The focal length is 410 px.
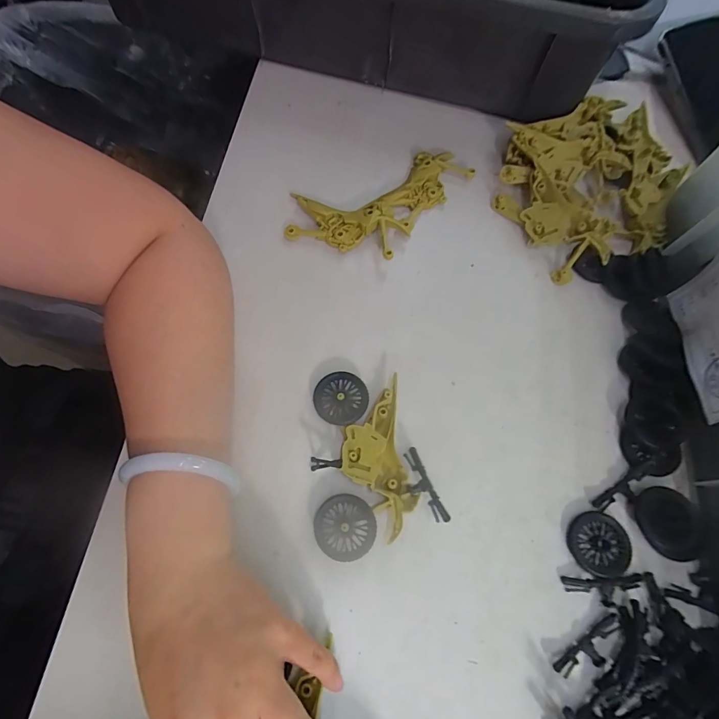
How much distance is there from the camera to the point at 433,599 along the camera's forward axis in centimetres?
25.3

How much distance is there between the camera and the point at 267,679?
18.2cm

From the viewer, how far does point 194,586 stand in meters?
0.193

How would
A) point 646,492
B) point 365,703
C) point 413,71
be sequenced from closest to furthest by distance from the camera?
point 365,703, point 646,492, point 413,71

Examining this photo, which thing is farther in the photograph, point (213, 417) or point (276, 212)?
point (276, 212)

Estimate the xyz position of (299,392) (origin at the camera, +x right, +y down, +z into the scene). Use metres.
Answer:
(-0.044, 0.024, 0.289)

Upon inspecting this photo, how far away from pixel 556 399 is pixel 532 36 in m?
0.273

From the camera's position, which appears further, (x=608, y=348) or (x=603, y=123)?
(x=603, y=123)

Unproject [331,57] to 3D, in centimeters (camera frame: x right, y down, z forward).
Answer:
(-2.7, -27.9, 37.5)

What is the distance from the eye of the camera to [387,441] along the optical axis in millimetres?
273

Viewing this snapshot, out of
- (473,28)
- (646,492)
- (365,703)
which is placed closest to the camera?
(365,703)

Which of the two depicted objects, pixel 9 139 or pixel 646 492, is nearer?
pixel 9 139

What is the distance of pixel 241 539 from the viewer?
0.818ft

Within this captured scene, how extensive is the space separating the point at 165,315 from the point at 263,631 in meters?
0.171

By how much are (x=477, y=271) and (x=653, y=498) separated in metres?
0.196

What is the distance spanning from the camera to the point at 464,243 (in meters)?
0.352

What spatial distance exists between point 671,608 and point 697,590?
22mm

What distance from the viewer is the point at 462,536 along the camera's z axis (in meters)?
0.265

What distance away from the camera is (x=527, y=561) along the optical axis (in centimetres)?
26.5

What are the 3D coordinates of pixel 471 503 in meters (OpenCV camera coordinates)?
(0.072, 0.095, 0.273)

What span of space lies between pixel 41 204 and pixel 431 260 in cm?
26.5

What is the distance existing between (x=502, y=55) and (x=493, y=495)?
1.128 feet

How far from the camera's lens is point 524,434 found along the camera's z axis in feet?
0.964
